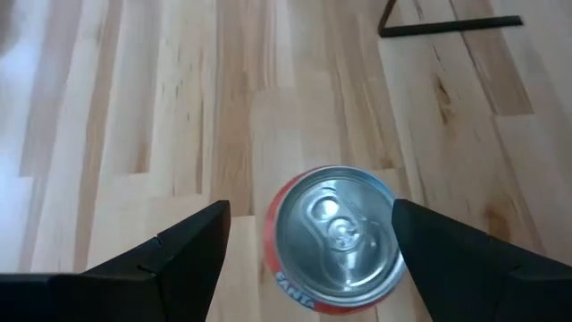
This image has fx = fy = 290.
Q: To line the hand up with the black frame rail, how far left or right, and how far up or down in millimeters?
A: You'd go 224 millimetres right and 93 millimetres up.
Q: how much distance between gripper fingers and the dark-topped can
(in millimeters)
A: About 18 millimetres straight-line.
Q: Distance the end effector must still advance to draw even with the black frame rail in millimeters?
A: Roughly 241 millimetres.
